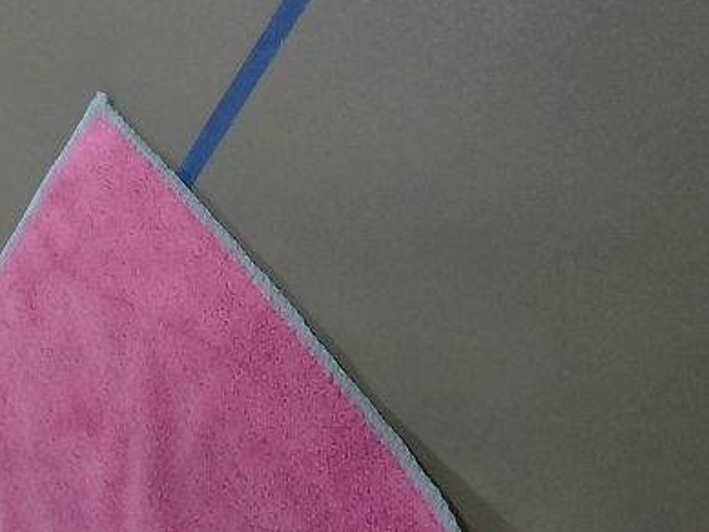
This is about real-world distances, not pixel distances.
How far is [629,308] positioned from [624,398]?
0.083 ft

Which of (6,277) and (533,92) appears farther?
(6,277)

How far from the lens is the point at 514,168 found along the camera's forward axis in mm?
261

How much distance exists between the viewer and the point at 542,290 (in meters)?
0.257

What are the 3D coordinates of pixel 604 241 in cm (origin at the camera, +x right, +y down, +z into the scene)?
(7.2, -0.7, 24.9)

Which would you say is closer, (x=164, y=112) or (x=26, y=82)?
(x=164, y=112)

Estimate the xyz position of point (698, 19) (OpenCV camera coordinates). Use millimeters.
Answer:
(95, -68, 237)

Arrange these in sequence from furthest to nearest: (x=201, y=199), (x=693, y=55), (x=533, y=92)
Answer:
1. (x=201, y=199)
2. (x=533, y=92)
3. (x=693, y=55)

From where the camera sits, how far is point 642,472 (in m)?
0.244

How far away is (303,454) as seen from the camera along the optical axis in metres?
0.293

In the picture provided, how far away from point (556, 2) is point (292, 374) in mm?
149

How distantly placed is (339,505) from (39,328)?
0.162m

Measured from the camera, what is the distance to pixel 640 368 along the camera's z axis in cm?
24.4

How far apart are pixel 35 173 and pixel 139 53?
77 mm

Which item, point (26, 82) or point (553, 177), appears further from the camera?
point (26, 82)

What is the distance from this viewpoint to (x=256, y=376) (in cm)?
30.3

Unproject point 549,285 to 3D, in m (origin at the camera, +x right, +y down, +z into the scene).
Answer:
(0.058, 0.006, 0.256)

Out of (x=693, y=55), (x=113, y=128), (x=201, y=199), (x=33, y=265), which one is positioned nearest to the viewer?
(x=693, y=55)

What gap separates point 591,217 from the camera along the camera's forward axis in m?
0.250

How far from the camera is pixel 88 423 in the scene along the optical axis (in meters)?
0.344

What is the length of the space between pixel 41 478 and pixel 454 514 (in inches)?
7.42

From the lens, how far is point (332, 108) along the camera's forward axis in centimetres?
29.2

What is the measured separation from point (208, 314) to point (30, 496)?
0.128m
